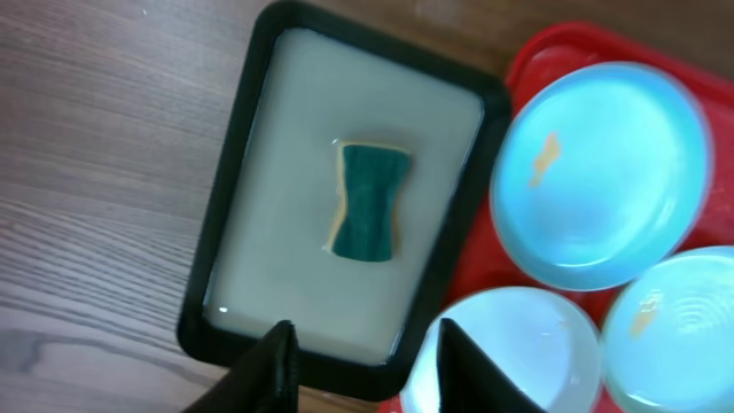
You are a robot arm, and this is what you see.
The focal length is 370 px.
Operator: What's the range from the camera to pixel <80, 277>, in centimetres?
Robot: 30.1
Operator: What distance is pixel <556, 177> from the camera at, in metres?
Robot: 0.309
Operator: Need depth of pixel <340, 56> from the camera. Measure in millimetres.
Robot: 278
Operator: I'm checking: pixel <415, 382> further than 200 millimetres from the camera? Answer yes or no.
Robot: yes
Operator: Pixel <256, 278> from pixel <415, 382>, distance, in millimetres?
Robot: 163
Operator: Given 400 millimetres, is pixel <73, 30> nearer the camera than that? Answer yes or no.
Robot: yes
